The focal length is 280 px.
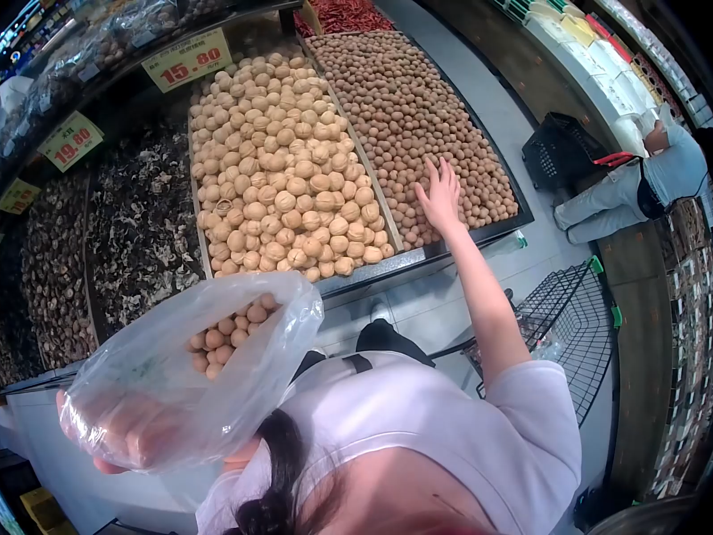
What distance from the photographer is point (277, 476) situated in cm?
16.4

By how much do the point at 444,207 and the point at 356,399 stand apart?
1.284 feet

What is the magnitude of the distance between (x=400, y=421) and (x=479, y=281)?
280 millimetres

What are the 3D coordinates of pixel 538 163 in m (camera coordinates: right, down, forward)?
(1.203, -0.682, 1.416)

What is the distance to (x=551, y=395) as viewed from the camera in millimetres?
197

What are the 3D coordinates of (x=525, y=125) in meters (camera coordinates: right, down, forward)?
(1.233, -1.018, 1.498)

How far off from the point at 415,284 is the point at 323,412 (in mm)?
1201

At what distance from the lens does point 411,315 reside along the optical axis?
136.0cm

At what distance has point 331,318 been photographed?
1337mm

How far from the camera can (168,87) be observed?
469 mm

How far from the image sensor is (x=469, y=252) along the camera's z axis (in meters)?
0.45

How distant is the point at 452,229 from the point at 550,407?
0.36 m

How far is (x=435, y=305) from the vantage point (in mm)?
1364

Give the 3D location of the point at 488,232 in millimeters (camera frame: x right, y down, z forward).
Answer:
(317, -86, 598)

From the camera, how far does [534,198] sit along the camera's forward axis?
153.5 cm

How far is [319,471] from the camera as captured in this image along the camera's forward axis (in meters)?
0.18

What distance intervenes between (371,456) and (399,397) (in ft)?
0.23
